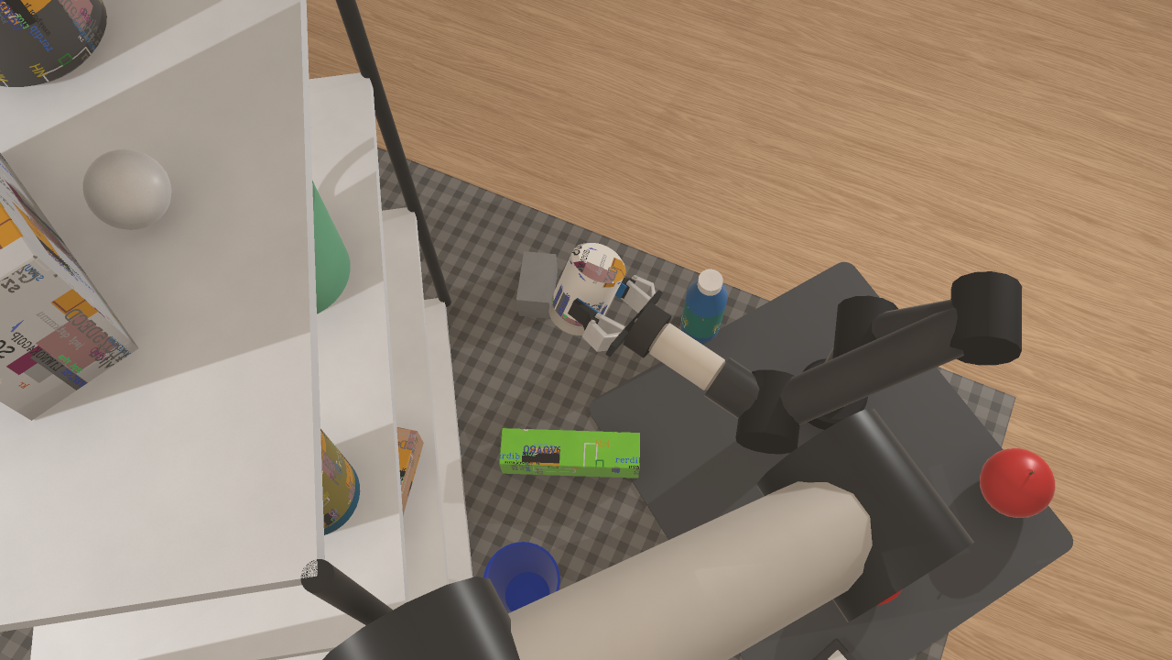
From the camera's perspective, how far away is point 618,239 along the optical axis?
2.160 m

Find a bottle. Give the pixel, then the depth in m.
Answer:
[704, 306], 1.151 m

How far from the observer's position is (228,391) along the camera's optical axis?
1.554 ft

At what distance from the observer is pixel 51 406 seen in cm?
47.0

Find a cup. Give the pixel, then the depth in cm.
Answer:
[523,574], 111.2 cm

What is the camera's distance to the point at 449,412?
118.8cm

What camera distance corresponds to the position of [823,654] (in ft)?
3.473

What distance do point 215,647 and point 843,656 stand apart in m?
0.703

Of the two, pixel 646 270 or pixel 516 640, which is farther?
pixel 646 270

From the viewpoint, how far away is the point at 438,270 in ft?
3.870

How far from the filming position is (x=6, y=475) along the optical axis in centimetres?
45.6

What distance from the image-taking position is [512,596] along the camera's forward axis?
3.614 feet

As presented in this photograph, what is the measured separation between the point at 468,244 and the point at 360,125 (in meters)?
0.492

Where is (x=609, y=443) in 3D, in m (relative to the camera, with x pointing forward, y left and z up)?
(1.137, -0.029, -0.138)

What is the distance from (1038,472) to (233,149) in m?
0.950

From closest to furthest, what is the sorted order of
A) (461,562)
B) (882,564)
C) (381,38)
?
(882,564), (461,562), (381,38)

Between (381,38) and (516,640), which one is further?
(381,38)

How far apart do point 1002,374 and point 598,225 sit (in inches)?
37.34

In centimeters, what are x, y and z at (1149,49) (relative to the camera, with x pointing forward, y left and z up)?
(237.8, -144.1, 71.8)
